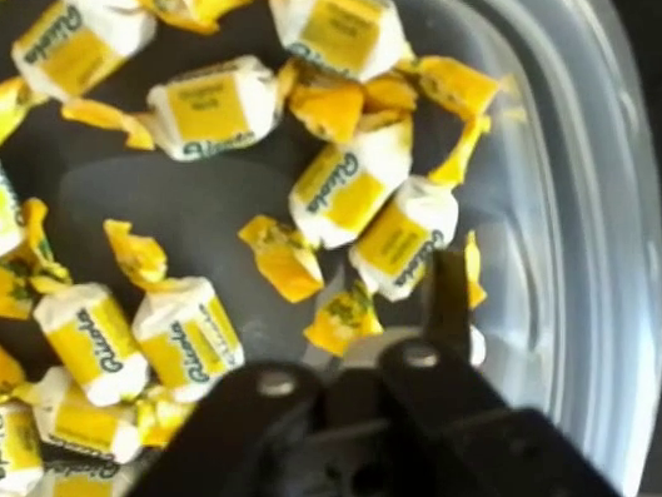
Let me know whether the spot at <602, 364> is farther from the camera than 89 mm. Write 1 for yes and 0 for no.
1

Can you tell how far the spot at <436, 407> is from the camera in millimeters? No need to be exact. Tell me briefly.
The spot at <436, 407> sits about 111 mm away.

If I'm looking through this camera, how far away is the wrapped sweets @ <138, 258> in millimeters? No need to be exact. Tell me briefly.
Around 186 mm.

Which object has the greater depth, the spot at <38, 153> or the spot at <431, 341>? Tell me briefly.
The spot at <38, 153> is the farther one.

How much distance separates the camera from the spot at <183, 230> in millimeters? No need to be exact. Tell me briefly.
Estimated at 197 mm.

